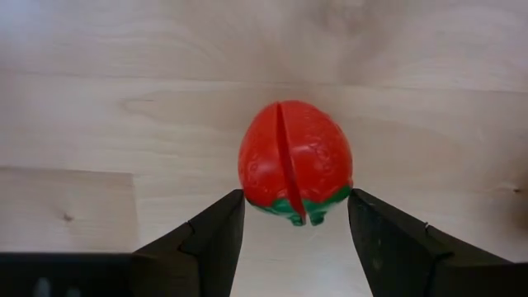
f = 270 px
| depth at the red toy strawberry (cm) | 8.7 |
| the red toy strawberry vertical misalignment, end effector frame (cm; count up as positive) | 2.4 |
